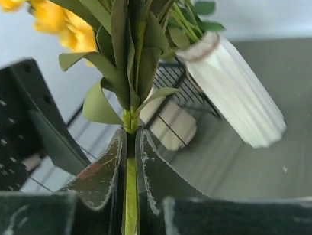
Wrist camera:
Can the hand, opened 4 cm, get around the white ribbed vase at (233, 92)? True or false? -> False
